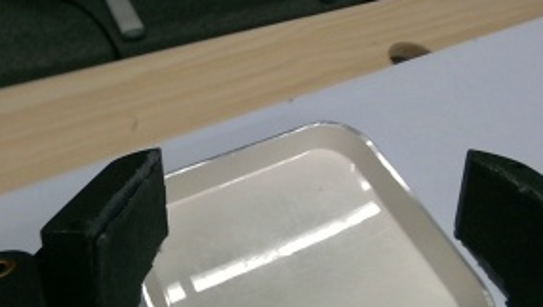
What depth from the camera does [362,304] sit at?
217mm

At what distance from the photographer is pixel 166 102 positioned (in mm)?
295

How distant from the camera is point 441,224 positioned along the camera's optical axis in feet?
0.83

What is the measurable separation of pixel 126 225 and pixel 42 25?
140.9 cm

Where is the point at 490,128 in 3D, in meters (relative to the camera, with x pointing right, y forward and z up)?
(0.166, 0.311, 0.019)

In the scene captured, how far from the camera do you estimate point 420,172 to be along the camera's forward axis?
275mm

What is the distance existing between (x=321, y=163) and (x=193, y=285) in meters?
0.11

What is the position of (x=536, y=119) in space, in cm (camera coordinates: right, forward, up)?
(21.1, 32.5, 2.7)

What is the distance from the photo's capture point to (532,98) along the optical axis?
34.0 centimetres

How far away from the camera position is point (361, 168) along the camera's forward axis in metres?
0.27

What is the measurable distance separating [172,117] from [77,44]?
1110 mm

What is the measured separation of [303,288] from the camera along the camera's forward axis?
8.56 inches

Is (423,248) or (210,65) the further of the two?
(210,65)

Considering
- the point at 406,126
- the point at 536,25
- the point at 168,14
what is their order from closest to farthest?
the point at 406,126 < the point at 536,25 < the point at 168,14

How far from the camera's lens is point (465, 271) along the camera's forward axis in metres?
0.22

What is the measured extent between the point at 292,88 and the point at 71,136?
0.16 m

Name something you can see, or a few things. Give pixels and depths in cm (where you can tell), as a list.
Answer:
- small dark knot (410, 52)
- dish (301, 271): 22.3 cm

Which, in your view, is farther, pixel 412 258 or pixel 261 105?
pixel 261 105
